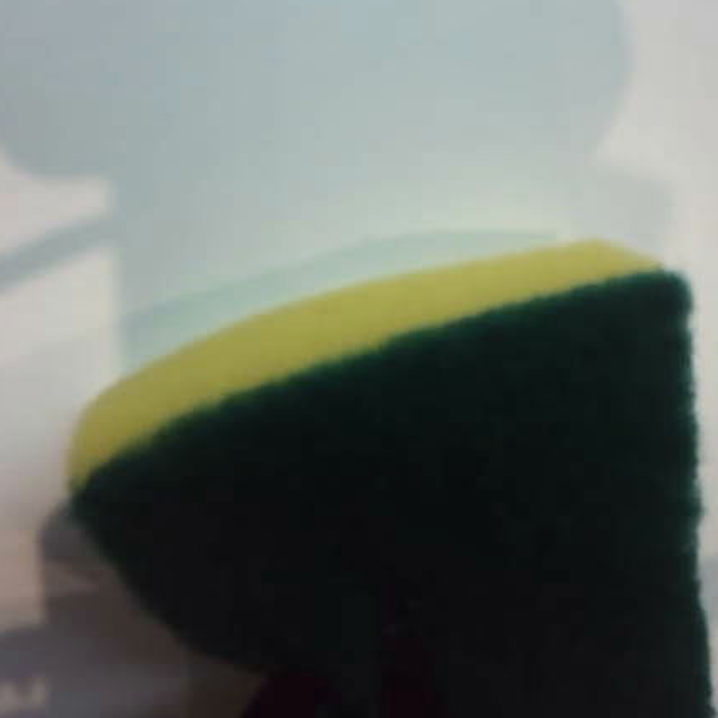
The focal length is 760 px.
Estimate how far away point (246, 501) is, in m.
0.082
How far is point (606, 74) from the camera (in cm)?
11.2
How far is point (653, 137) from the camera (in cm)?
11.6
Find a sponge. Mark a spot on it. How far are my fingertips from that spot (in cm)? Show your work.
Where the fingertips would meet: at (361, 622), depth ≈ 9.5 cm
Sponge: at (416, 481), depth ≈ 8.6 cm
Ahead = object depth − fingertip depth = 8.6 − 9.5 = -0.9 cm
Right of the fingertips ≈ 0.7 cm
Down from the fingertips ≈ -1.9 cm
Straight-line distance = √(ahead² + right² + down²) = √((-0.9)² + 0.7² + (-1.9)²) = 2.2 cm
